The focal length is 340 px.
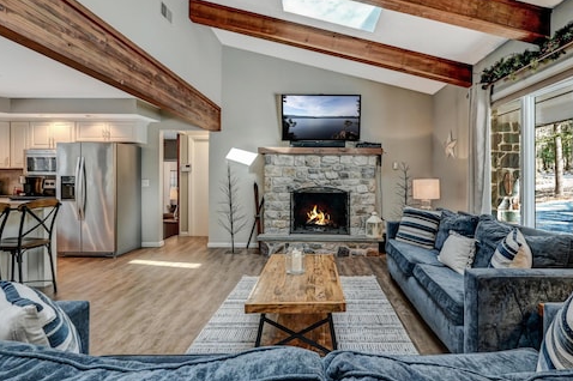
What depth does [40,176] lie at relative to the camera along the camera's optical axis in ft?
19.4

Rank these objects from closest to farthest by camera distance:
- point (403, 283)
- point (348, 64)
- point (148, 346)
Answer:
point (148, 346) → point (403, 283) → point (348, 64)

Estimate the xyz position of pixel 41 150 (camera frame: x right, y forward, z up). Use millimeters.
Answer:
(-3919, 5857, 666)

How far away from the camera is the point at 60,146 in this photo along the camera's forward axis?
555 centimetres

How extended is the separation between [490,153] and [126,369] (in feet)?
14.6

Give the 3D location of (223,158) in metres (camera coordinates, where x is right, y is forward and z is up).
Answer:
(-1.07, 6.09, 0.57)

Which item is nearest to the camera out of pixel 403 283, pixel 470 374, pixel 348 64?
pixel 470 374

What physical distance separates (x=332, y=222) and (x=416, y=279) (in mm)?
2867

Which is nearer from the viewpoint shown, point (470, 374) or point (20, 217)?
point (470, 374)

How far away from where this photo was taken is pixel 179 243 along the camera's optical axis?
256 inches

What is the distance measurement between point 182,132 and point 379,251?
4.07 meters

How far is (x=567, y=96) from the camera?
114 inches

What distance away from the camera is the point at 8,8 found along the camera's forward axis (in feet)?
6.34

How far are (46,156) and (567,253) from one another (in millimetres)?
6843

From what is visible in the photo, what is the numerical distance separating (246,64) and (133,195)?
2952 mm

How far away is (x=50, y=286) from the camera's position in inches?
163

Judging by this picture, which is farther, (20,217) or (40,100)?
(40,100)

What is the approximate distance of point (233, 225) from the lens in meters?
6.02

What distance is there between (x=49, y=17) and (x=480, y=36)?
12.9ft

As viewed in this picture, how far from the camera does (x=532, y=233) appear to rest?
2.79m

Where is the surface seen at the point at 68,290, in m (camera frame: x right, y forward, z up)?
(-2.36, 4.05, -1.09)

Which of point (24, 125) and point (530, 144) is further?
point (24, 125)

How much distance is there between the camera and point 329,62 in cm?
551
